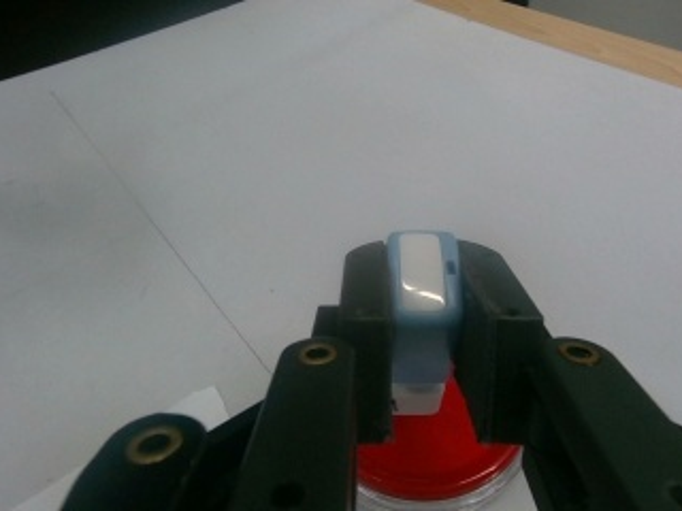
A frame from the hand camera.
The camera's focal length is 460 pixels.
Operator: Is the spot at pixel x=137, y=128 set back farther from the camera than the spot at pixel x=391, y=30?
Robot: No
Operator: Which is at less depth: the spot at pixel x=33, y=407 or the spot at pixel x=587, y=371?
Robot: The spot at pixel x=587, y=371
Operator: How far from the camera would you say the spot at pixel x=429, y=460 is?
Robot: ~13.5 cm
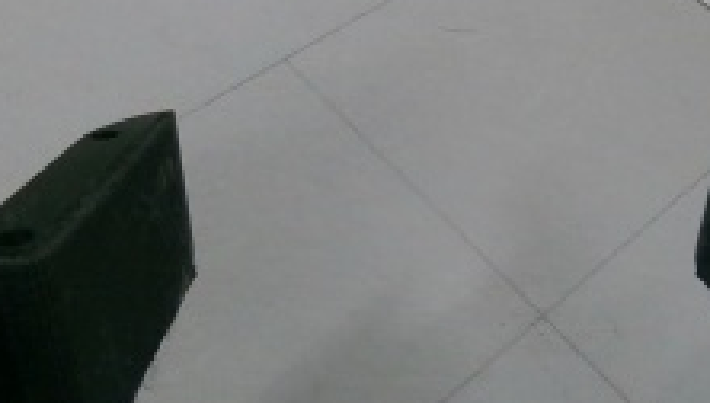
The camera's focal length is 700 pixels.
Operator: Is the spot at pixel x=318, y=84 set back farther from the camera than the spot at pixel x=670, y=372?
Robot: Yes
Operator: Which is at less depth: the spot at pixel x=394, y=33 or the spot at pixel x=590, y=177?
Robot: The spot at pixel x=590, y=177
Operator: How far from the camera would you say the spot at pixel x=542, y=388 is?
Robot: ~13.2 cm
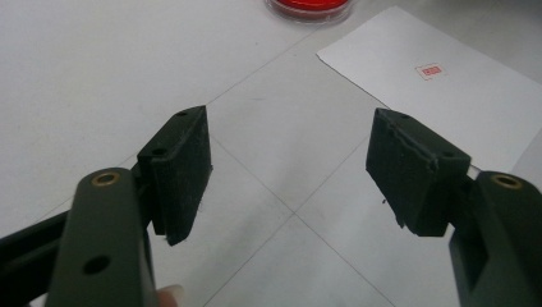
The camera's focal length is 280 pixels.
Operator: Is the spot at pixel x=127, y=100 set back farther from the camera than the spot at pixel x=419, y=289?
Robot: Yes
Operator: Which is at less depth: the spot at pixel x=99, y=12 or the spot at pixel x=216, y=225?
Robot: The spot at pixel x=216, y=225
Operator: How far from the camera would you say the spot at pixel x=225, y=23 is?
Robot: ~23.1 cm
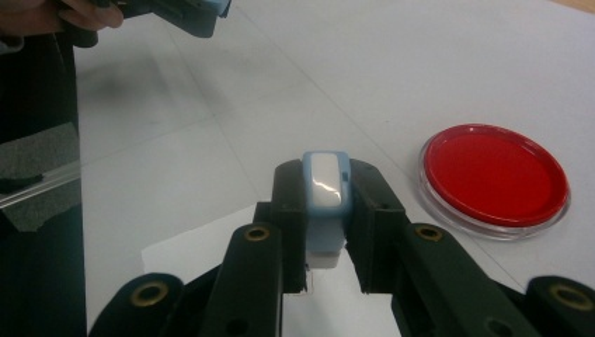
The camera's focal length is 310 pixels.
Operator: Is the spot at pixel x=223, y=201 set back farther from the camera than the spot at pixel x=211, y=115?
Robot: No
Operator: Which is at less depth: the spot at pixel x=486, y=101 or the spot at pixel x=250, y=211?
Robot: The spot at pixel x=250, y=211
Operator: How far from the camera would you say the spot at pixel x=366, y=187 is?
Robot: ~8.5 cm
